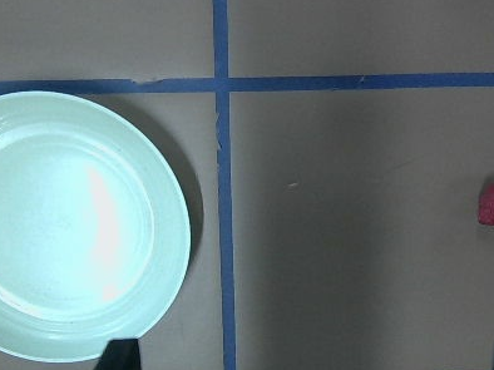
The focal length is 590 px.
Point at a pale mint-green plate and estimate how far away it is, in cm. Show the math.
Pixel: (50, 232)
Opposite edges: (48, 93), (48, 360)
Size in the image = 360 - 93 = 267 px
Physical size ~ 20.0 cm
Distance from the camera = focal length * physical size / size in the image = 590 * 20.0 / 267 = 44.2 cm
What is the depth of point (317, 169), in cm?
43.7
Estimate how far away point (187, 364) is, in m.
0.472
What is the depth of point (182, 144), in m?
0.430
